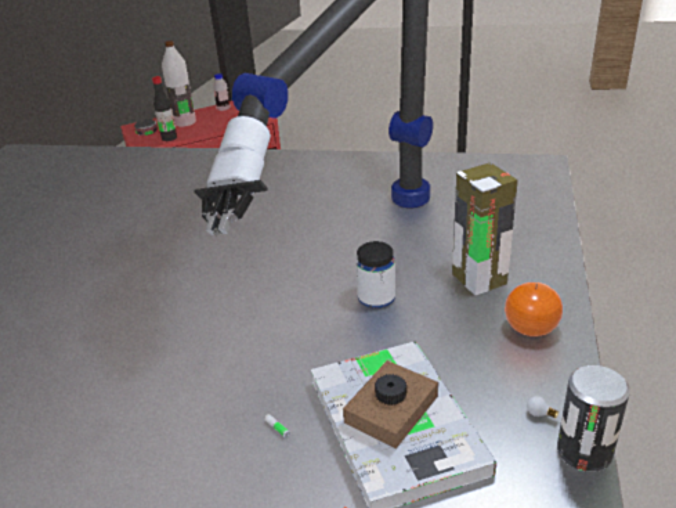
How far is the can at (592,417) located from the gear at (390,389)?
9.4 inches
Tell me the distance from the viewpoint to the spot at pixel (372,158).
63.1 inches
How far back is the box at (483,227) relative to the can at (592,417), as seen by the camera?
11.2 inches
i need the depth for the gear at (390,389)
35.0 inches
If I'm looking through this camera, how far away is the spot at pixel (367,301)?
44.7 inches
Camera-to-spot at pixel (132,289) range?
48.4 inches
